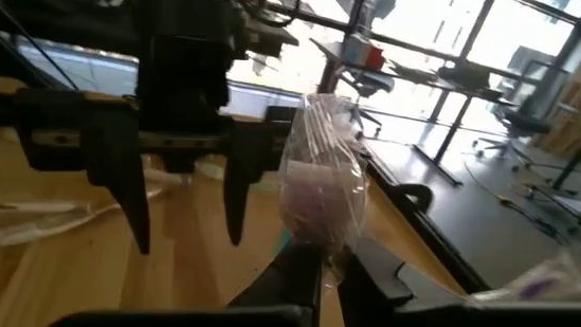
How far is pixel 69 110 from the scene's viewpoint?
19.3 cm

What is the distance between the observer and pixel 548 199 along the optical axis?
316.1cm

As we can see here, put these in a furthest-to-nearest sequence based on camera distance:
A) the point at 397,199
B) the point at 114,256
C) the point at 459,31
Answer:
the point at 459,31 > the point at 397,199 > the point at 114,256

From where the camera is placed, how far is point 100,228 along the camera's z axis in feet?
1.23

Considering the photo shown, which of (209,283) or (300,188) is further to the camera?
(209,283)

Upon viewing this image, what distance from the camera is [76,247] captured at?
1.126 feet

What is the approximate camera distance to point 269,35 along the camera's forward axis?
1019 millimetres

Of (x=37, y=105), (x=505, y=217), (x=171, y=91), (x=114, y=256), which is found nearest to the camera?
(x=37, y=105)

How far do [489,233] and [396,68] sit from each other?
1384 mm

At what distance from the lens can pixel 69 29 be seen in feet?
2.79

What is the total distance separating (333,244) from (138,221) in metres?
0.13

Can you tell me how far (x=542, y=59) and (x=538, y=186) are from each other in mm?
2035

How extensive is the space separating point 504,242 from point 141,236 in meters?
2.72

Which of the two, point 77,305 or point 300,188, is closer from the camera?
point 300,188

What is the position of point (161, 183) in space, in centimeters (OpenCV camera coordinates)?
(-17.6, 2.8, 47.1)

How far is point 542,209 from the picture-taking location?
2988 millimetres

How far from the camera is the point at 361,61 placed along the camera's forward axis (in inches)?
92.00

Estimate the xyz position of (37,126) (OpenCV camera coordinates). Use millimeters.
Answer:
(-140, -20, 192)

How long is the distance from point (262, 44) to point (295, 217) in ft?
3.32

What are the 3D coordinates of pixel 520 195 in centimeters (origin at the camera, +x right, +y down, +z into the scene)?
(217.0, 30.0, 316.4)

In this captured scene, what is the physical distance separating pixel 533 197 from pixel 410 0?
2328mm

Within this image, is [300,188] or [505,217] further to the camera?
[505,217]

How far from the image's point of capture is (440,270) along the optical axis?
47.4 centimetres
